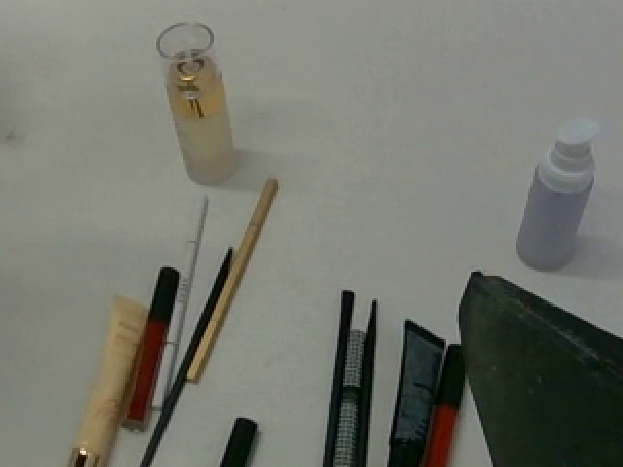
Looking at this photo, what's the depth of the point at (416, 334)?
474 mm.
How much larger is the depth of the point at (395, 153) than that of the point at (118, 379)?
104 mm.
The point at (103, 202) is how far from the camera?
549 mm.
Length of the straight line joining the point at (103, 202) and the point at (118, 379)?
142 mm.
